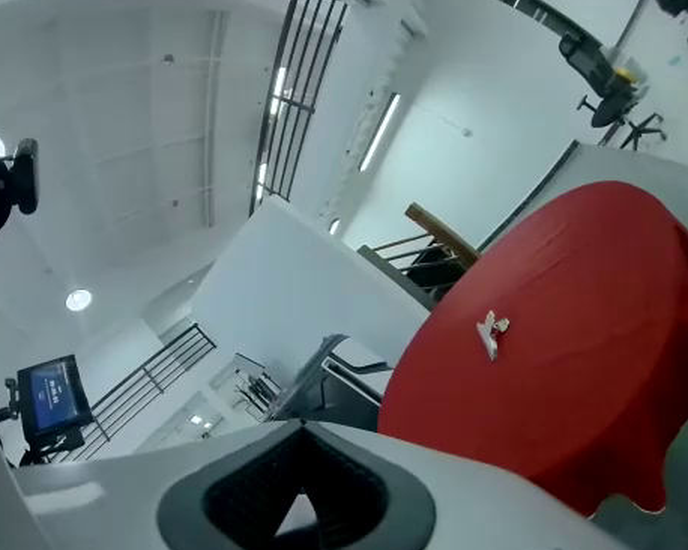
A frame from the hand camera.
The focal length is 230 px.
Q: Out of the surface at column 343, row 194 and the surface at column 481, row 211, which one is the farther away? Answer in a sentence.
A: The surface at column 343, row 194 is deeper.
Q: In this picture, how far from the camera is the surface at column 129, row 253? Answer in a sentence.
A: The surface at column 129, row 253 sits about 4.09 m away.
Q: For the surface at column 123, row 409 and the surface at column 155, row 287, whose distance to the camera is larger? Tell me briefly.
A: The surface at column 155, row 287.
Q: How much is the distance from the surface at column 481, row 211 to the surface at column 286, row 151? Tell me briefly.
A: Best guess: 3.11 m.
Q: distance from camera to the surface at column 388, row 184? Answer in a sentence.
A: It's roughly 3.89 m from the lens.
